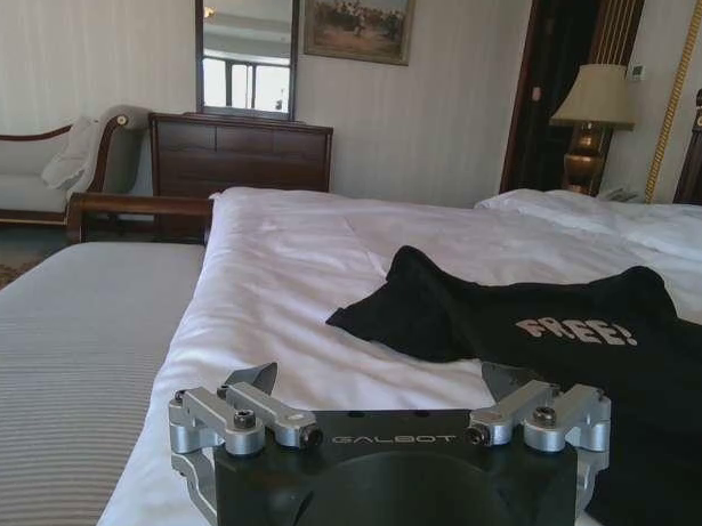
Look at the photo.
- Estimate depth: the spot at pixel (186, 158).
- 114.5 in
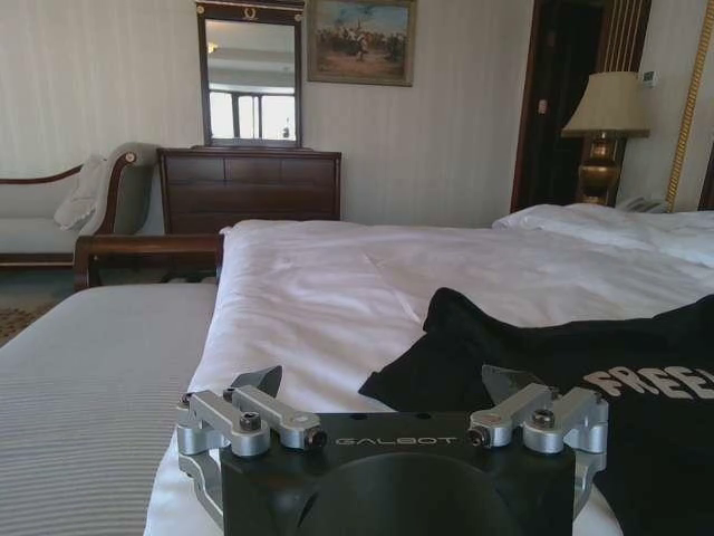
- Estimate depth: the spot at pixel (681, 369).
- 21.2 in
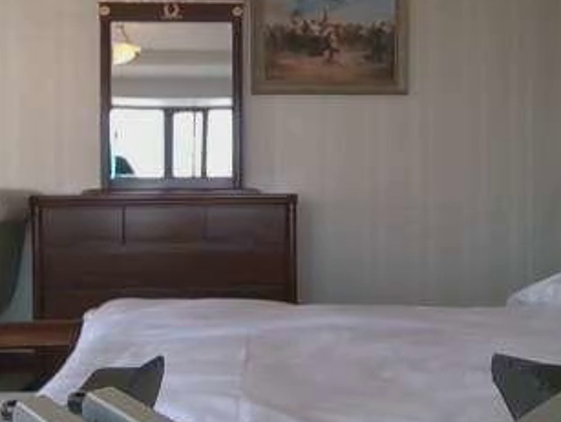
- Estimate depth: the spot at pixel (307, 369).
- 42.2 in
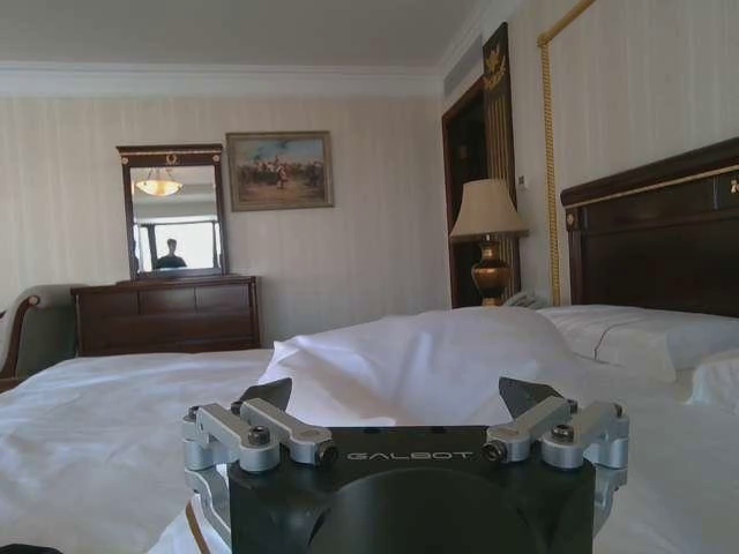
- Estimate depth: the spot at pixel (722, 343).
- 46.9 in
